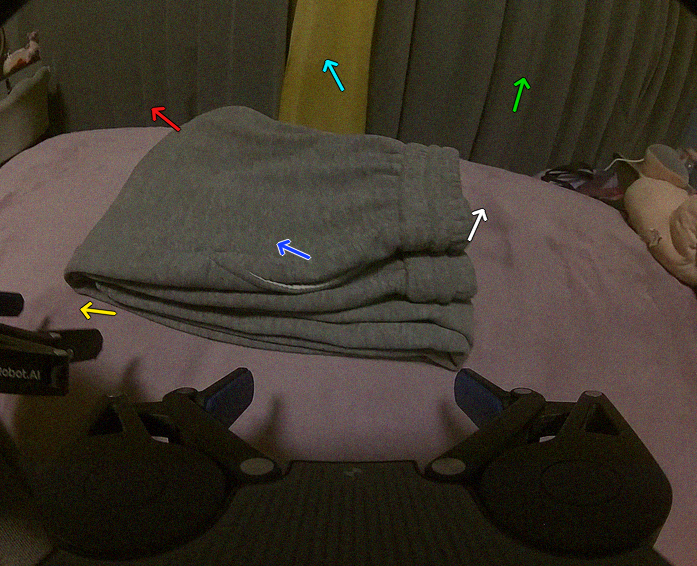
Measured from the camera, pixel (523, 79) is eighty-six centimetres away.
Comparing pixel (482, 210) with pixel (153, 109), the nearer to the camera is pixel (482, 210).
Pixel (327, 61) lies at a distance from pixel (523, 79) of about sixty-nine centimetres.
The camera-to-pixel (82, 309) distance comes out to twenty-one centimetres.
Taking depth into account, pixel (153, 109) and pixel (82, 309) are one hundred twenty-six centimetres apart.
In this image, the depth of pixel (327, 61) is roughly eighty-seven centimetres.
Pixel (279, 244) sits twenty-two centimetres from the camera.
